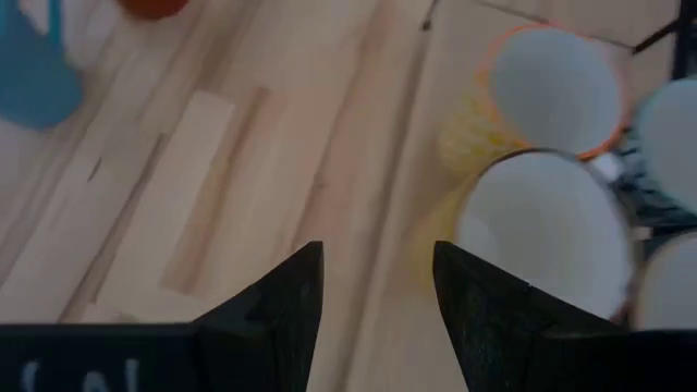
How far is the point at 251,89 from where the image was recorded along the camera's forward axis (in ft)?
1.110

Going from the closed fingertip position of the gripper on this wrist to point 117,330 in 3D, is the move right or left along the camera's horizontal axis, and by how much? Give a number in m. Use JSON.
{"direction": "left", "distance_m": 0.034}

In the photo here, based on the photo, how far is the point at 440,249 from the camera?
0.100 meters

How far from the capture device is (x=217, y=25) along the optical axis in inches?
13.71

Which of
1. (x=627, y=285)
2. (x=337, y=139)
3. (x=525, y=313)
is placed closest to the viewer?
(x=525, y=313)

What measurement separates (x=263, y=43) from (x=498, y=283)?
34.6 centimetres

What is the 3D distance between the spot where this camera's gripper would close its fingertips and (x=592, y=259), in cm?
12.3

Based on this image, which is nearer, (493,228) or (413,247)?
(493,228)

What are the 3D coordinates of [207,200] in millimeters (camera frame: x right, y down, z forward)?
(-128, 1, 313)

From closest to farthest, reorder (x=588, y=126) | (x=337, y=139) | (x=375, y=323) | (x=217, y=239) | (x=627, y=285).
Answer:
(x=627, y=285) < (x=588, y=126) < (x=375, y=323) < (x=217, y=239) < (x=337, y=139)

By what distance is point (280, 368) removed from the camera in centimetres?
6.3

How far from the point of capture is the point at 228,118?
33.0 cm

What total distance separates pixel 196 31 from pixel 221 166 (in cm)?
14.2

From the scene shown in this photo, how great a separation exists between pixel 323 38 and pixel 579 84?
242 millimetres

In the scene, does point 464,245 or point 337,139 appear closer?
point 464,245

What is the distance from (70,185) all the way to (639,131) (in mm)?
425

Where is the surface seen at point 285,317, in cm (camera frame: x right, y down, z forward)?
(-1.2, 2.2, 6.5)

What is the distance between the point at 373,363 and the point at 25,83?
0.332 meters

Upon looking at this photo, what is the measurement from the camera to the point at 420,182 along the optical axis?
293 millimetres

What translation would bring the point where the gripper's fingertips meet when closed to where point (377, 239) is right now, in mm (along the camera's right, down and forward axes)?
(14, 17, 214)

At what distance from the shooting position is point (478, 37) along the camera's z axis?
1.066 feet

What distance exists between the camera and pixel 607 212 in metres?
0.173

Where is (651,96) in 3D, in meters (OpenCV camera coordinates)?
(0.179, -0.061, 0.208)

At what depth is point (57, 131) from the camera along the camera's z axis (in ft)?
1.021

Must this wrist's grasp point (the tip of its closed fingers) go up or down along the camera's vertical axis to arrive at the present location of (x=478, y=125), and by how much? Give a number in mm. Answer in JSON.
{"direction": "up", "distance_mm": 62}

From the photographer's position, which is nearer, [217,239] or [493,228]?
[493,228]

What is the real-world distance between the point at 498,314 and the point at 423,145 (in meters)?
0.242
